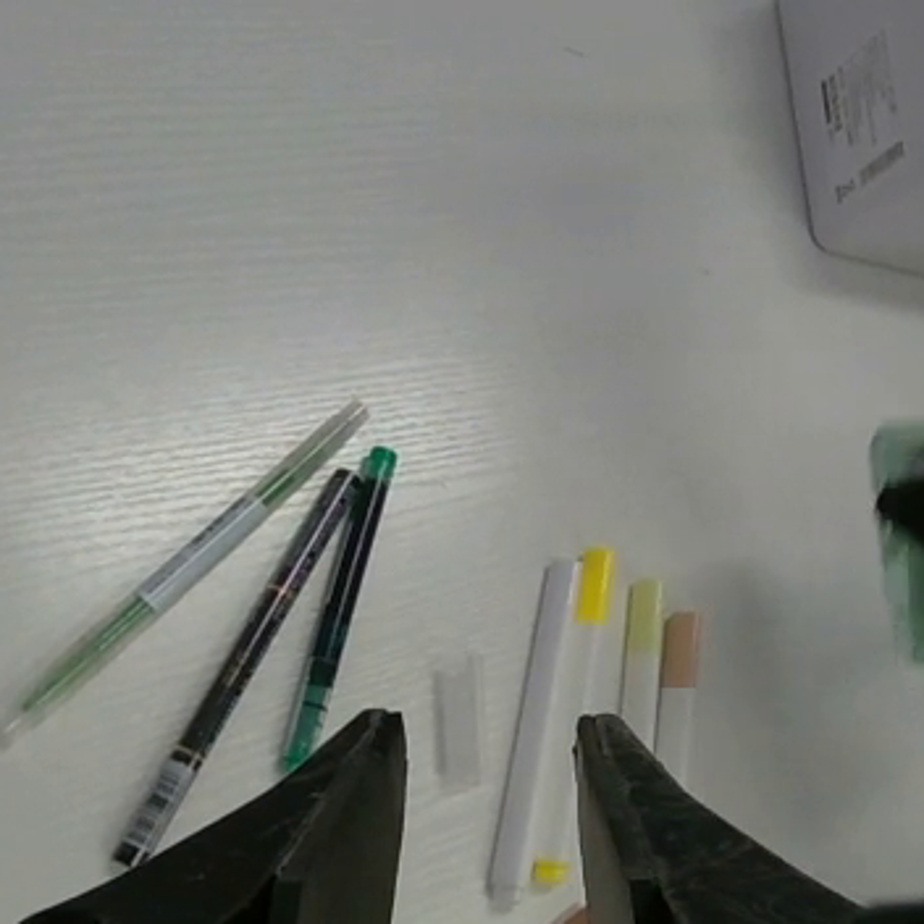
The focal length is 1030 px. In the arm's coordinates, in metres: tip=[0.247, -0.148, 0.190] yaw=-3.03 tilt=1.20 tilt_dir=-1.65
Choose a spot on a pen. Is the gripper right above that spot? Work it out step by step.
Pen: at (179, 773)
Going straight down, the gripper lands at: (231, 818)
Error right in the picture ≈ -0.017 m
Error up in the picture ≈ 0.012 m
Picture right, in the arm's axes = (cos(yaw), sin(yaw)) = (cos(-3.03), sin(-3.03)) = (-0.994, -0.111)
Picture up, in the arm's axes = (-sin(yaw), cos(yaw)) = (0.111, -0.994)
Move = error right * picture right + error up * picture up = -0.017 * (-0.994, -0.111) + 0.012 * (0.111, -0.994) = (0.018, -0.010) m
Target = tip + move = (0.247, -0.148) + (0.018, -0.010) = (0.265, -0.158) m
Distance to move = sqrt(0.018^2 + (-0.010)^2) = 0.021 m
Lined up (within 0.02 m)? 0.021 >= 0.02, so no
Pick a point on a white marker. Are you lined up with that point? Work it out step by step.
White marker: at (539, 728)
Going straight down, the gripper lands at: (231, 818)
Error right in the picture ≈ 0.102 m
Error up in the picture ≈ 0.034 m
Picture right, in the arm's axes = (cos(yaw), sin(yaw)) = (cos(-3.03), sin(-3.03)) = (-0.994, -0.111)
Picture up, in the arm's axes = (-sin(yaw), cos(yaw)) = (0.111, -0.994)
Move = error right * picture right + error up * picture up = 0.102 * (-0.994, -0.111) + 0.034 * (0.111, -0.994) = (-0.098, -0.045) m
Target = tip + move = (0.247, -0.148) + (-0.098, -0.045) = (0.149, -0.193) m
Distance to move = sqrt((-0.098)^2 + (-0.045)^2) = 0.108 m
Lined up (within 0.02 m)? 0.108 >= 0.02, so no
